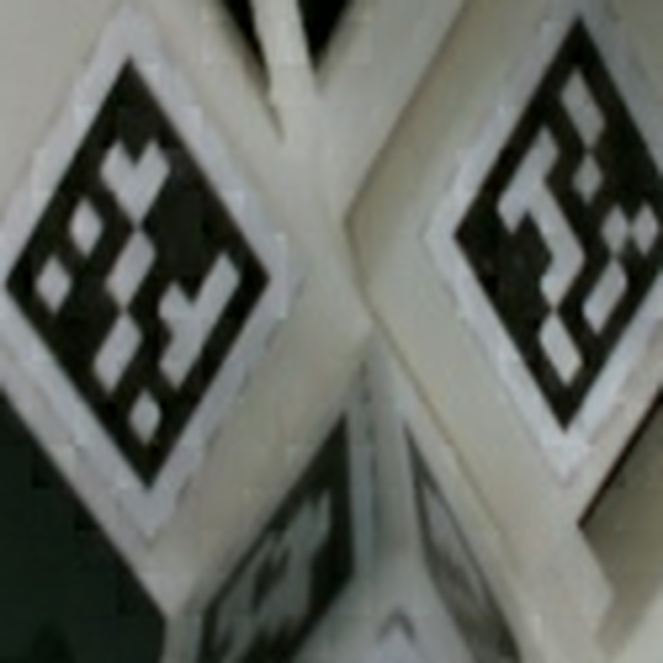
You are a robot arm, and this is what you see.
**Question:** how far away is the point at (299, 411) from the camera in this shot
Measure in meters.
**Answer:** 0.098

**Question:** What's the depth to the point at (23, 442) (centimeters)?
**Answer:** 19.8

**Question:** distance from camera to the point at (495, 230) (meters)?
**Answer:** 0.097

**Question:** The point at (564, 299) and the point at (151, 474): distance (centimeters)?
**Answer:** 5.0

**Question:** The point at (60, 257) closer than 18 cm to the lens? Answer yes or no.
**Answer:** Yes

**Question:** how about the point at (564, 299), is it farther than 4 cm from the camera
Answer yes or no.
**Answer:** Yes

